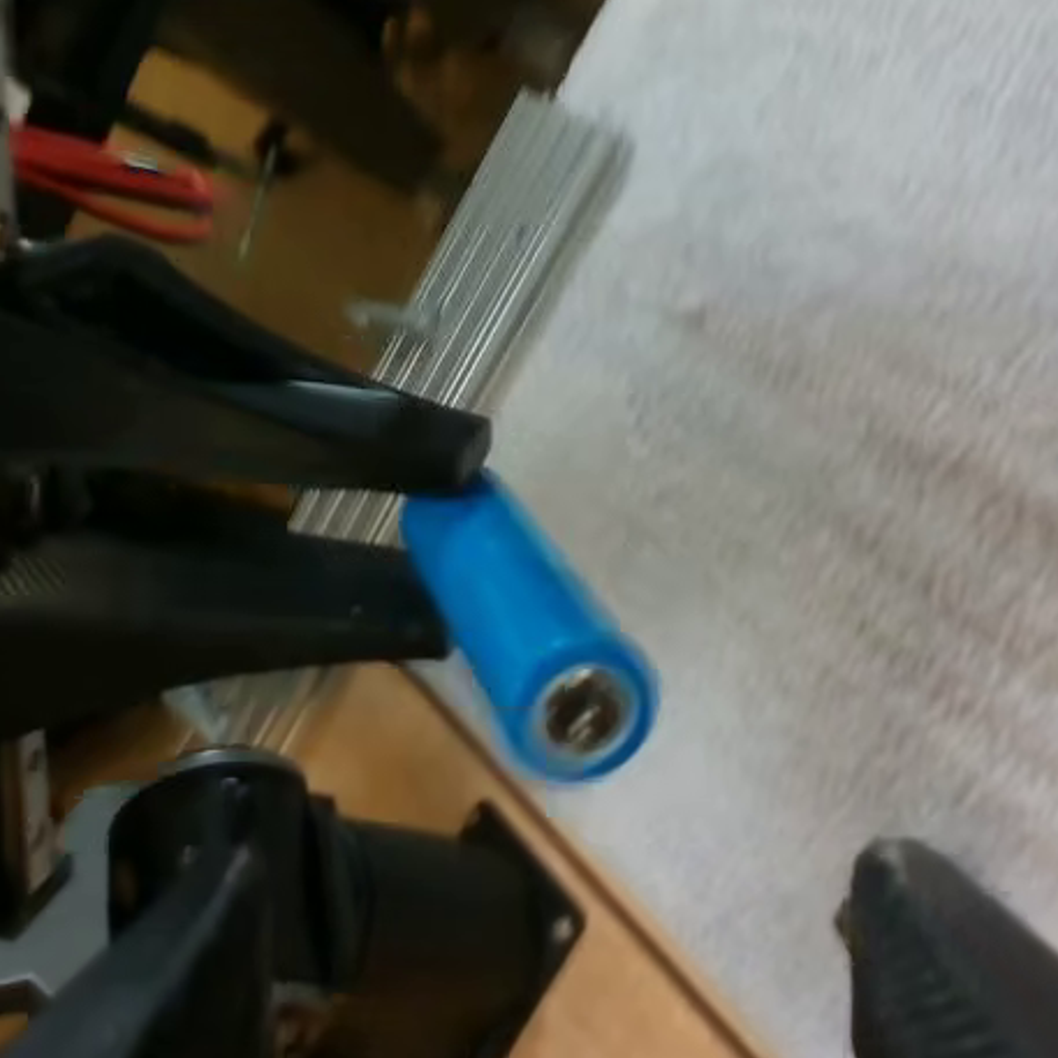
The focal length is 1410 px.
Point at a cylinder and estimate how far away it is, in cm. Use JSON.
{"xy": [531, 626], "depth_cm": 16.3}
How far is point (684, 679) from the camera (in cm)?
52.6
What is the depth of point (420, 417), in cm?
21.0
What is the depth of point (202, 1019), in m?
0.094
